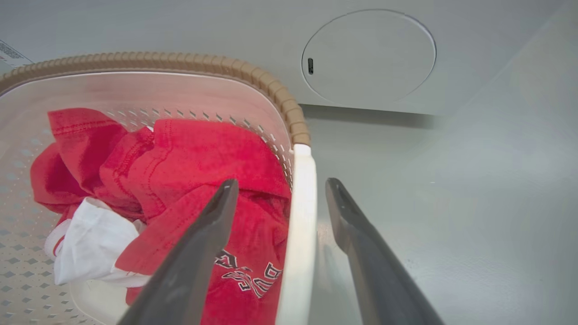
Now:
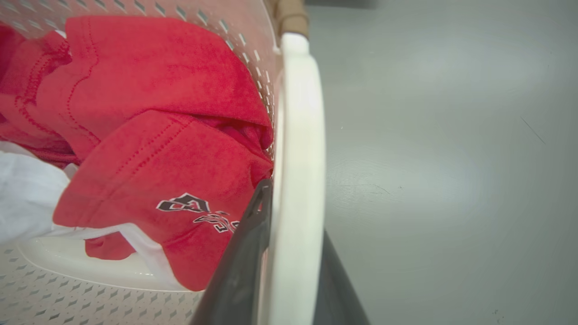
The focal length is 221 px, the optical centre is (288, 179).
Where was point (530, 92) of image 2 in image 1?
out of view
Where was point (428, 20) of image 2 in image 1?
[465, 137]
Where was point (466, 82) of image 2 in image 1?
[530, 221]
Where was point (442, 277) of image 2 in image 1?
out of view
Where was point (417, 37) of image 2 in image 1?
[451, 158]
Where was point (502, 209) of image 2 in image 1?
out of view
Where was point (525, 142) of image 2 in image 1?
out of view
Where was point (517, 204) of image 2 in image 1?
out of view
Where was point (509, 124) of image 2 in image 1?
out of view
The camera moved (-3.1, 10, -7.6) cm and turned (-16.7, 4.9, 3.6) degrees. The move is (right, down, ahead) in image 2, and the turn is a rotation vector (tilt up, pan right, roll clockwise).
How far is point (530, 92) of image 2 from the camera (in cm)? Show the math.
In image 1: out of view, so can't triangulate
Estimated depth: about 28.4 cm
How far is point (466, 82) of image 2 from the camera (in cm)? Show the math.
In image 1: (530, 221)
Lens distortion: too large to triangulate
Estimated depth: about 29.8 cm
